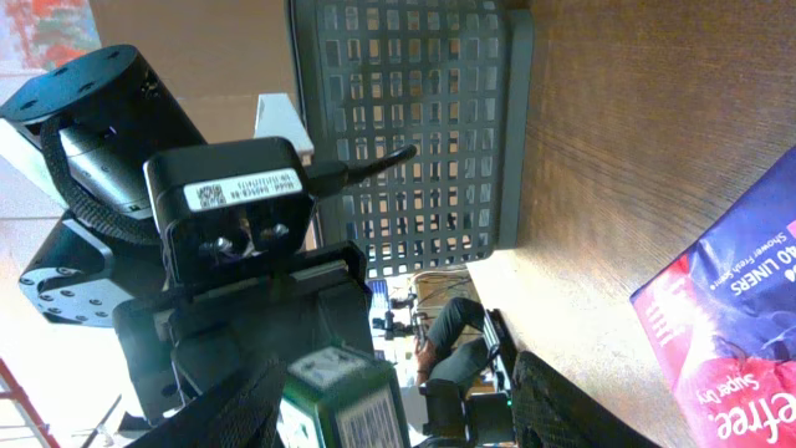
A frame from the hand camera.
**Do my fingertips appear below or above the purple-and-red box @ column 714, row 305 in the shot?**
Below.

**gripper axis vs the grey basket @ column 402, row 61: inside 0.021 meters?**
No.

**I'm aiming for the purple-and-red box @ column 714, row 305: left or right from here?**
right

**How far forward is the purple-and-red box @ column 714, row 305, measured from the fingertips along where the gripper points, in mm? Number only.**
64

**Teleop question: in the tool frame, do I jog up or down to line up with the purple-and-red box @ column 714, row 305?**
down

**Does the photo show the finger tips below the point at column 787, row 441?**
No.

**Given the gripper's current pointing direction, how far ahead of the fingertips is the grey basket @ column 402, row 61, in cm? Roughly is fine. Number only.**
43

